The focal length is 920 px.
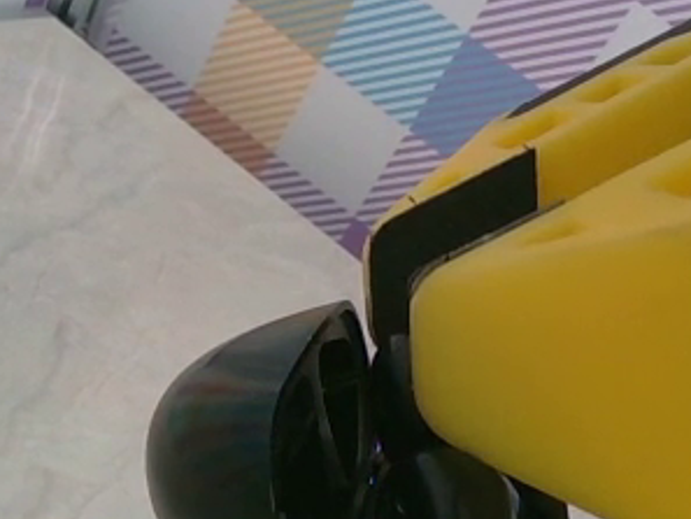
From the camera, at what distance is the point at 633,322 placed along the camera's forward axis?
67 mm

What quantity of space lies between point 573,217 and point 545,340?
0.011m

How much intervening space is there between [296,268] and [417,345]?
552 mm

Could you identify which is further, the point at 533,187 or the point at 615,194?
the point at 533,187

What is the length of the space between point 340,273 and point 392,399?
1.849ft

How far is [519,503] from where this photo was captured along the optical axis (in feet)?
0.254

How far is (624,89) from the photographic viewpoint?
10.7 centimetres

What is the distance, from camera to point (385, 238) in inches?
3.87

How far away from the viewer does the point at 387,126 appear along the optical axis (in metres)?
0.722

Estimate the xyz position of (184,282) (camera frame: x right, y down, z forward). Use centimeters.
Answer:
(-9.4, 1.4, 56.2)

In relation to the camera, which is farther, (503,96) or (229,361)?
(503,96)

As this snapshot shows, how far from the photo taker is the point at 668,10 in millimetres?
601

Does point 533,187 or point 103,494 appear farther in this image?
point 103,494

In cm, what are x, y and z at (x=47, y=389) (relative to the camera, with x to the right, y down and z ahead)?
(-13.9, 6.2, 44.8)

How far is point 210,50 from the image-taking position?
0.775 m

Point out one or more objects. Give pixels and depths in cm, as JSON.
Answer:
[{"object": "open black charging case", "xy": [257, 475], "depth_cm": 6.9}]

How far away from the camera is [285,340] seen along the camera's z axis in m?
0.081
